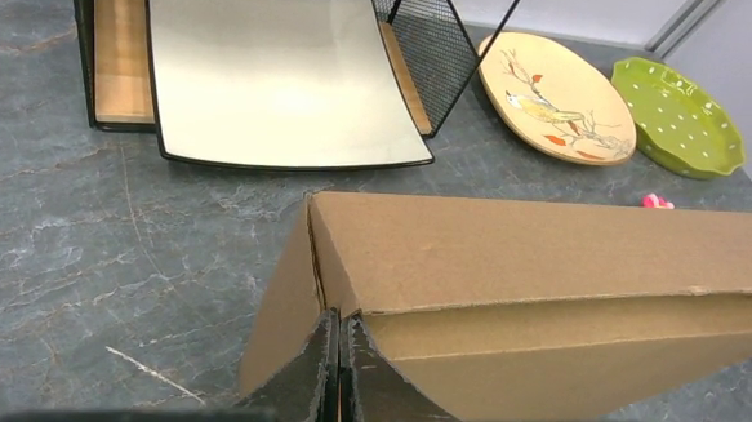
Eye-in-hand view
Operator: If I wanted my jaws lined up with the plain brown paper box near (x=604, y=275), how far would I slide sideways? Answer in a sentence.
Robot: The lateral shift required before the jaws line up with the plain brown paper box near (x=604, y=275) is 9.2 centimeters right.
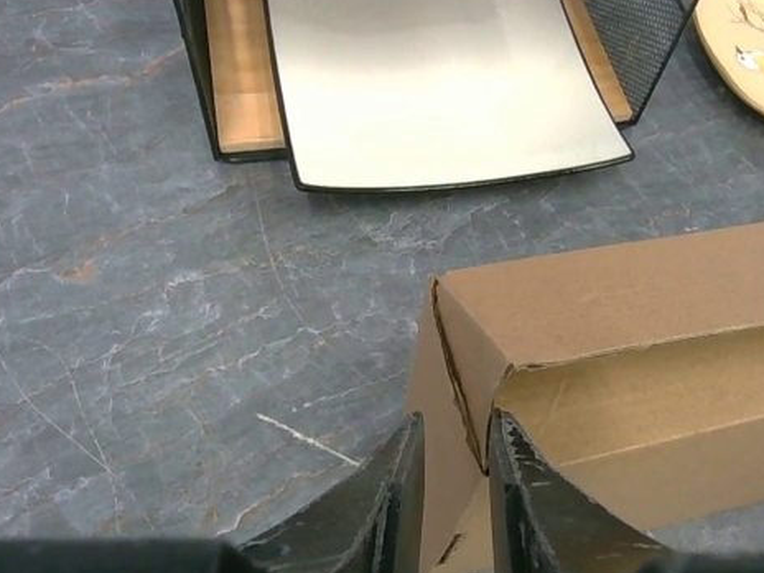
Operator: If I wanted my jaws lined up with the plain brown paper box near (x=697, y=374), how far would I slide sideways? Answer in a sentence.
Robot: The lateral shift required before the jaws line up with the plain brown paper box near (x=697, y=374) is 8.1 centimeters right.
